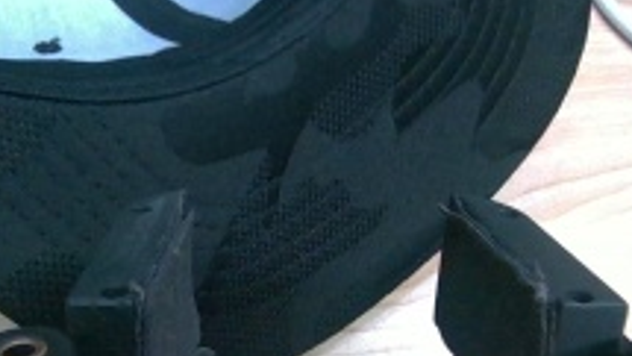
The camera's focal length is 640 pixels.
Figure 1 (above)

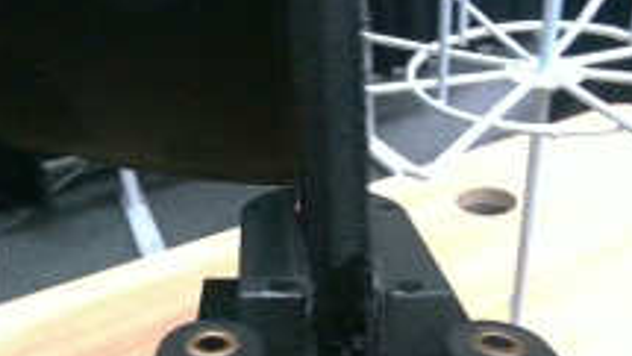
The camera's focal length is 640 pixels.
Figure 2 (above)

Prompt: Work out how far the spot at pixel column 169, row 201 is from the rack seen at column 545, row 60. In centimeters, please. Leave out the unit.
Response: 164.4

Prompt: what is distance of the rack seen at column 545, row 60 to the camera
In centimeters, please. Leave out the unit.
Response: 24.9

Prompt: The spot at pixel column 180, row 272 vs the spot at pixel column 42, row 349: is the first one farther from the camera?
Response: yes

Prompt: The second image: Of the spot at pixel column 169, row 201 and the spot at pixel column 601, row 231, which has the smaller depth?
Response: spot at pixel column 601, row 231

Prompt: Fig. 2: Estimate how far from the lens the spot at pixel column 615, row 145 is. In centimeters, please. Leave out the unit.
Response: 63.1

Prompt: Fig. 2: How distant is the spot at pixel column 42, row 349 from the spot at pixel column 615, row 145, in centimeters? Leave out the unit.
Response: 53.7

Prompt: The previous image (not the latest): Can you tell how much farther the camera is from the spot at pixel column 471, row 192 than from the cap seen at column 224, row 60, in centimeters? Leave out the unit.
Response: 3.2

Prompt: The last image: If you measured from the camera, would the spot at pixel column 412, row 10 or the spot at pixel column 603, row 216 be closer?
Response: spot at pixel column 603, row 216

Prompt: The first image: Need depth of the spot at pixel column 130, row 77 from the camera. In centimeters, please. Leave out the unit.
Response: 13.8

